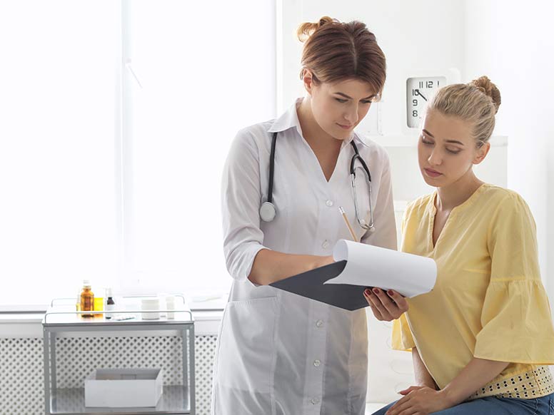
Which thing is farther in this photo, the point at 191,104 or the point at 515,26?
the point at 191,104

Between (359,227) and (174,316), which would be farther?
(174,316)

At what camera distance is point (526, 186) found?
2199 millimetres

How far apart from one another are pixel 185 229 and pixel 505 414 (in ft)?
6.81

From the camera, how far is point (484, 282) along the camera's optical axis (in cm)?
140

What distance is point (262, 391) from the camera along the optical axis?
150 centimetres

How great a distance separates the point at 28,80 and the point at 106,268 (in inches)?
36.9

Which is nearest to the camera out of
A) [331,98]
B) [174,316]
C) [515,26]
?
[331,98]

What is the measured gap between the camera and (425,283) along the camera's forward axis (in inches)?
47.5

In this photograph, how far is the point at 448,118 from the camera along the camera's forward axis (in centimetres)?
143

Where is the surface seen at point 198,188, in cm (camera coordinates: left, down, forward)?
(37, -9, 318)

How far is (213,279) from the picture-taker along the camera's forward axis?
3.18 metres

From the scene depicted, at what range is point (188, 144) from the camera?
3161mm

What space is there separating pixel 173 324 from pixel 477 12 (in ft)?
5.71

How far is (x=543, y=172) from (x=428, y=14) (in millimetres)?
1181

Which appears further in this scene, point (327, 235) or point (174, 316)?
point (174, 316)

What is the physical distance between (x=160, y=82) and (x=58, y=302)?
109 centimetres

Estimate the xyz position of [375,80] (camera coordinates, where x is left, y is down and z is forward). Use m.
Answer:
(-0.21, -0.27, 1.44)

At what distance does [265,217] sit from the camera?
1.47 m

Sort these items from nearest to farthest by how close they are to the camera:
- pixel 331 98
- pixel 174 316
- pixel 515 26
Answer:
pixel 331 98
pixel 515 26
pixel 174 316

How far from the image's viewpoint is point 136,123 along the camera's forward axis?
3.14m

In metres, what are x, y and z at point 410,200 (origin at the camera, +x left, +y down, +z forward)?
(-0.45, -0.03, 2.32)

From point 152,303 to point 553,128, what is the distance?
5.32ft
